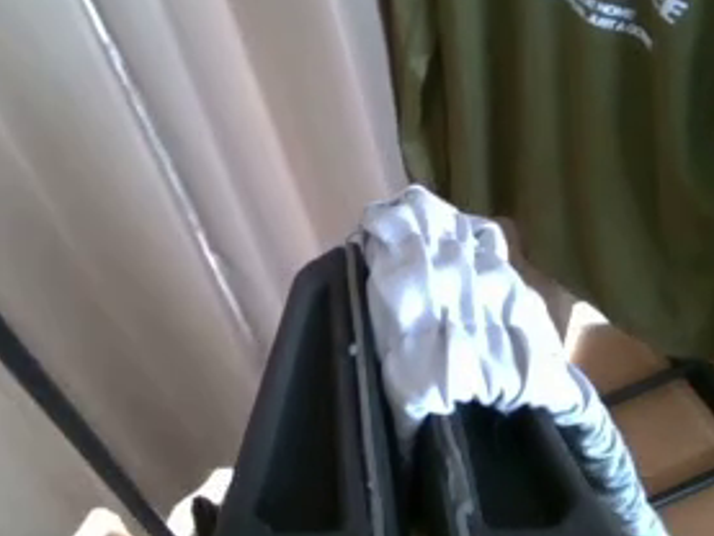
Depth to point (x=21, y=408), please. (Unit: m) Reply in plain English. Point (x=21, y=408) appears at a camera distance of 1.010 m.
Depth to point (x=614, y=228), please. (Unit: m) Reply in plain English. Point (x=614, y=228) appears at a camera distance of 0.844 m.
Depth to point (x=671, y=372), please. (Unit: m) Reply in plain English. Point (x=671, y=372) appears at a camera distance of 1.313 m.
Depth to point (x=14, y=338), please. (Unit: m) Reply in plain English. Point (x=14, y=338) appears at a camera distance of 0.671 m.
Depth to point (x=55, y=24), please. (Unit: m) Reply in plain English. Point (x=55, y=24) appears at a camera distance of 0.726 m.
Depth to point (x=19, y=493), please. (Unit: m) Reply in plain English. Point (x=19, y=493) appears at a camera distance of 1.116 m.
